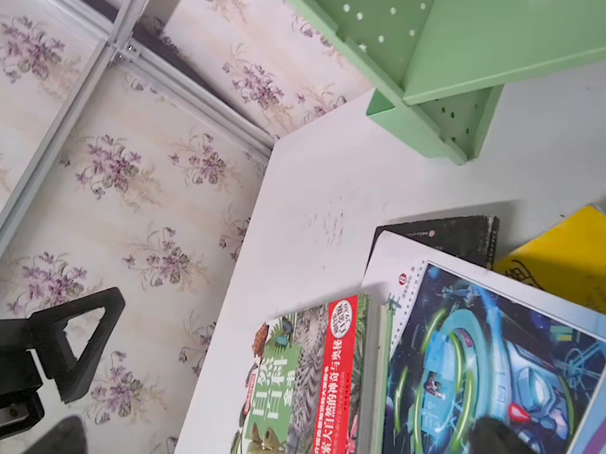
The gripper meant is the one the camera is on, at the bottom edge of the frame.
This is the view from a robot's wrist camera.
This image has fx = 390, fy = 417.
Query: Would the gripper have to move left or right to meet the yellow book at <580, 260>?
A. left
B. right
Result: B.
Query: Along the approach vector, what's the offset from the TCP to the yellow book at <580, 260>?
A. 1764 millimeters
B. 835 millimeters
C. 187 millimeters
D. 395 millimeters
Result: C.
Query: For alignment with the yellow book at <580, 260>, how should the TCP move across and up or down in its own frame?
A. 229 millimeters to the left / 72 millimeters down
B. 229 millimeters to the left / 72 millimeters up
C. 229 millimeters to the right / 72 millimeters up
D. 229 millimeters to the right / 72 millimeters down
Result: D.
